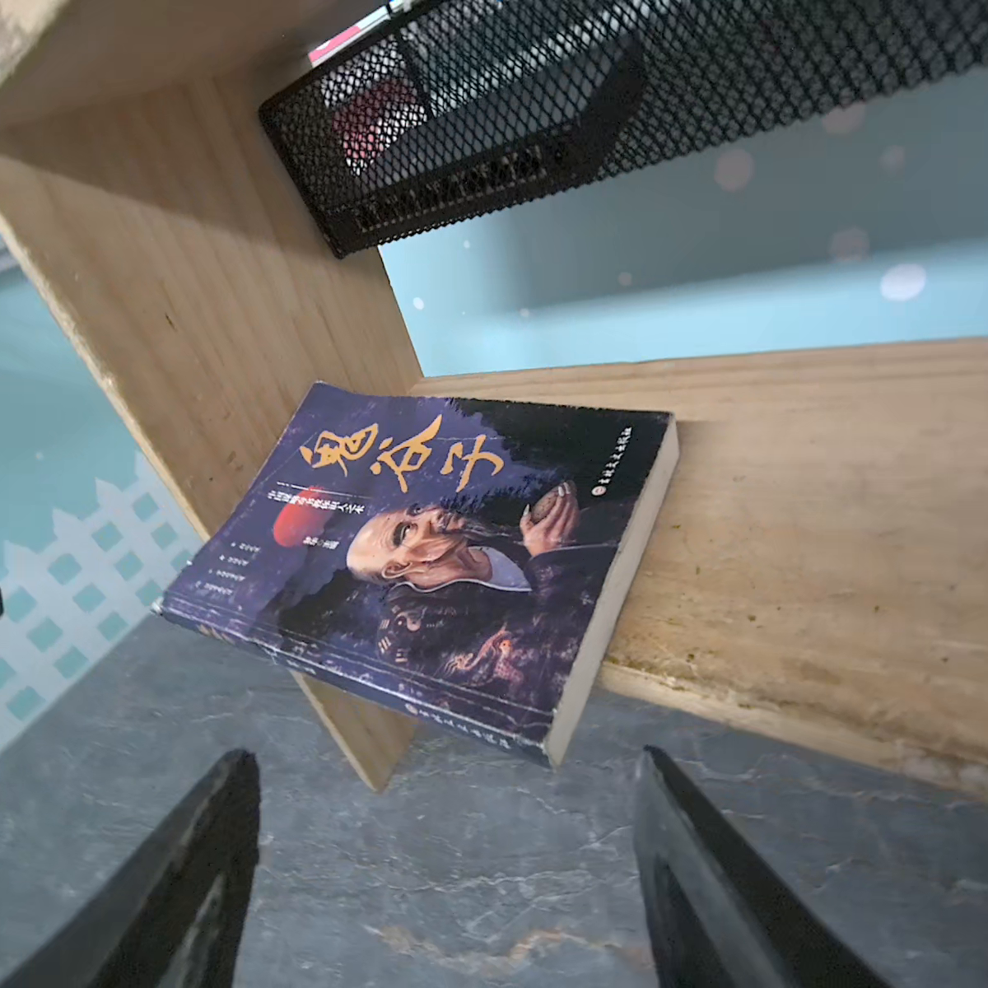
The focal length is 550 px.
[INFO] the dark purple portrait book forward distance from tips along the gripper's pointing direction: 121 mm
